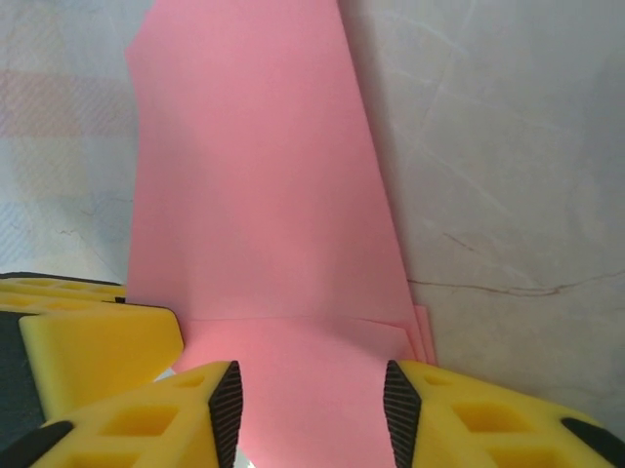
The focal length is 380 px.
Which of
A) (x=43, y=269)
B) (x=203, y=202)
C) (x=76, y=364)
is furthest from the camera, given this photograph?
(x=43, y=269)

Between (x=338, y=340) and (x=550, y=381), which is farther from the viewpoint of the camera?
(x=338, y=340)

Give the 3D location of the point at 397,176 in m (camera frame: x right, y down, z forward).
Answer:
(0.019, -0.013, 0.083)

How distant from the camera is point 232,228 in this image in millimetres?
122

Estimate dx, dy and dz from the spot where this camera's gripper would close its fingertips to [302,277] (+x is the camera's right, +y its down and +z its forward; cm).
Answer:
(-0.3, -2.4, 1.2)

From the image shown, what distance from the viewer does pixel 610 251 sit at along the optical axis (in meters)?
0.061

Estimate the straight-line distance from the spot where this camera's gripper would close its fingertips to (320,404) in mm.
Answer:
23

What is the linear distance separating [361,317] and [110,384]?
2.69 inches

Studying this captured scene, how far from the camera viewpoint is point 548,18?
0.198 feet

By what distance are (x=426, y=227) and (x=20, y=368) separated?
9.8cm

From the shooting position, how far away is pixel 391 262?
87 mm

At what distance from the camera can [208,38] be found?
0.111 meters

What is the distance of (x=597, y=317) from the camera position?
0.065 m

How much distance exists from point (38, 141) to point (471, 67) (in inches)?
9.70

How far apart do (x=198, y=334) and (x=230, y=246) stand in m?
0.041

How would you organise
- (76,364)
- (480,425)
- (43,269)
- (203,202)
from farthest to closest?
(43,269)
(203,202)
(76,364)
(480,425)

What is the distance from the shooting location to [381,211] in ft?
0.281

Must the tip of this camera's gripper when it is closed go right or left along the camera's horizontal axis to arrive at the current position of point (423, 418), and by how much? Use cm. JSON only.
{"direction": "right", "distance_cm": 1.9}

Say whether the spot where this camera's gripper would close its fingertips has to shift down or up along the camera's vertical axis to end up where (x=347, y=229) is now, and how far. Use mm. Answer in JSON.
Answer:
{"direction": "up", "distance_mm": 36}

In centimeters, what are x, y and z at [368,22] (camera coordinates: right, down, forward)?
(1.3, -4.5, 8.0)

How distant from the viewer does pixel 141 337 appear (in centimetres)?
11.1

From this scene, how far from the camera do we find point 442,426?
0.198 ft

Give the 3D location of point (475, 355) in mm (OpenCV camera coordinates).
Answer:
(35, 25, 80)

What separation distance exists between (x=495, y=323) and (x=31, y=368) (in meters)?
0.104

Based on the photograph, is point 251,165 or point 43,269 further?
point 43,269

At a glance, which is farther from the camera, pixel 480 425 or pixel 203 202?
pixel 203 202
